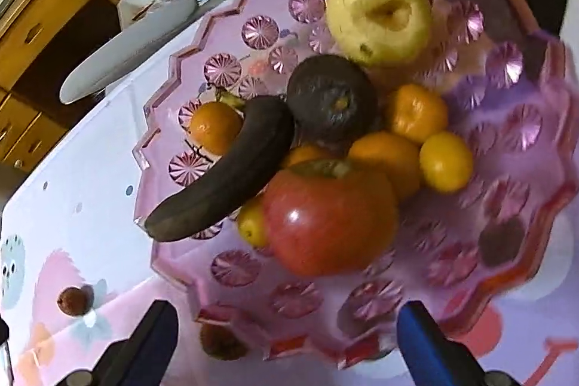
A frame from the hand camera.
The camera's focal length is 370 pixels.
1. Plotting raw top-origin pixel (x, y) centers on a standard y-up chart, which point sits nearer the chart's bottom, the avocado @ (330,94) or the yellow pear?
the yellow pear
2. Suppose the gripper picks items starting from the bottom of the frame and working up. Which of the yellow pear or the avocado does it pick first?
the avocado
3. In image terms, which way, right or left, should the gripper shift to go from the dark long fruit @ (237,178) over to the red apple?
right
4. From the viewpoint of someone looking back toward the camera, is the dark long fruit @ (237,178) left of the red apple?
no
